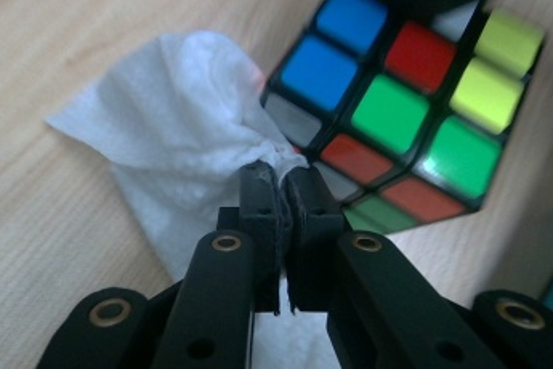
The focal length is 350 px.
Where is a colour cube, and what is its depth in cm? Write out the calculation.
Location: (393, 97)
Endpoints: (280, 62), (503, 147)
Size in the image = √((503 - 280)² + (147 - 62)²) = 239 px
Physical size ≈ 5.7 cm
Depth = focal length × physical size / size in the image = 350 × 5.7 / 239 = 8.3 cm
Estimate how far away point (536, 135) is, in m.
0.149
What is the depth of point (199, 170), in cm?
9.1
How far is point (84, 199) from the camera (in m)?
0.122
